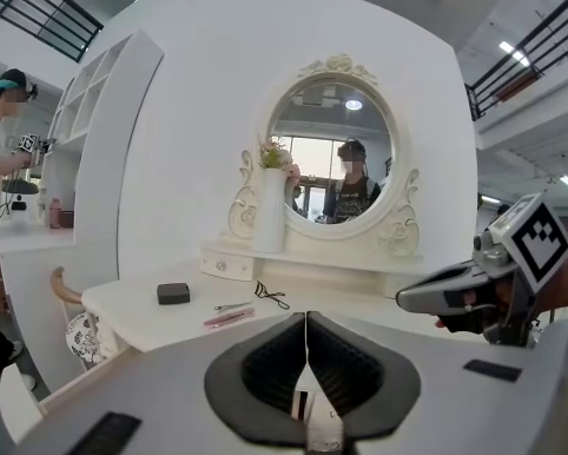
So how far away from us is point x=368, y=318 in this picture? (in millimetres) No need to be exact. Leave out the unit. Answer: 324
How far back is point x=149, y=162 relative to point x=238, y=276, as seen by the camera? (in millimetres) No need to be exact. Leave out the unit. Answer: 232
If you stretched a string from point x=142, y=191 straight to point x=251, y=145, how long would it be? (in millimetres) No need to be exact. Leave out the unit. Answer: 590
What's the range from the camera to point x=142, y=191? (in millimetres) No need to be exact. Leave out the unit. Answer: 739
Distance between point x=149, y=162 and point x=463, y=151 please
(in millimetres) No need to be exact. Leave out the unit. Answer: 1396
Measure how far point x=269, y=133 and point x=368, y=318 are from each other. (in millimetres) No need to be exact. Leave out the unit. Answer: 638
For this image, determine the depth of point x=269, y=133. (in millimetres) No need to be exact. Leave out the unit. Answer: 595
